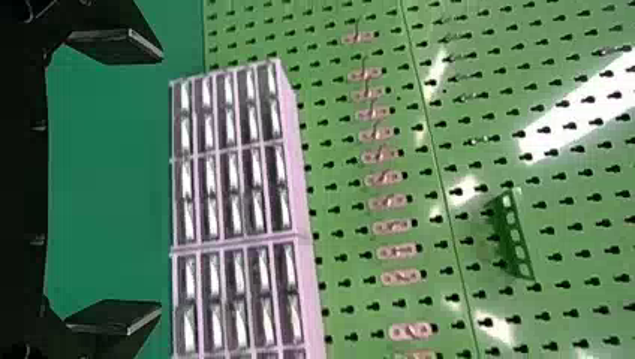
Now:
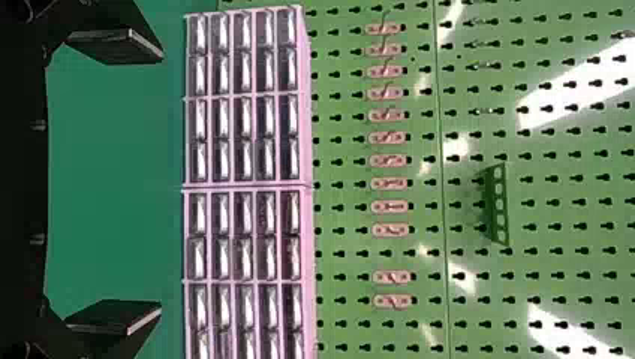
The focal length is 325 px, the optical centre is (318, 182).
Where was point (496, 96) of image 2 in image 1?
[489, 124]
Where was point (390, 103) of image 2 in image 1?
[382, 144]
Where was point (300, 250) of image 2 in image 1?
[300, 308]
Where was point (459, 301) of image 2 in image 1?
[491, 353]
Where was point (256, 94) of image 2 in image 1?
[242, 148]
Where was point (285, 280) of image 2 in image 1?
[286, 346]
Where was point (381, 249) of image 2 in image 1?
[393, 299]
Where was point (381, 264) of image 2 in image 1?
[395, 317]
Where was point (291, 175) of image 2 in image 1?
[282, 226]
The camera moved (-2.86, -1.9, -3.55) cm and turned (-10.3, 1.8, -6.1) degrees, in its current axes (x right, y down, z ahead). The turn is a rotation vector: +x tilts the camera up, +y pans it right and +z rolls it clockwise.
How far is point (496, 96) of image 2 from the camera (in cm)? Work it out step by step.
Same point in image 1: (489, 124)
Lens distortion: small
Without the rotation = (489, 124) rotated by (10.3, -1.8, 6.1) degrees = (492, 82)
Disparity in y = 82 - 96 = -14 px
Pixels from centre = 82 - 182 = -100 px
Depth = (focal length * move down - pixels from centre * move ahead) / disparity = (325 * (-1.9) - (-100) * (-3.55)) / (-14) = (-617.5 - 355) / (-14) = -972.5 / (-14) = 69.5 cm
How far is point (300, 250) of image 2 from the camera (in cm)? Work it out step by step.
Same point in image 1: (300, 308)
Lens distortion: small
Without the rotation = (300, 308) rotated by (10.3, -1.8, 6.1) degrees = (281, 242)
Disparity in x = 281 - 300 = -19 px
Pixels from centre = 281 - 318 = -37 px
Depth = (focal length * move right - pixels from centre * move ahead) / disparity = (325 * (-2.86) - (-37) * (-3.55)) / (-19) = (-929.5 - 131.35) / (-19) = -1060.85 / (-19) = 55.8 cm
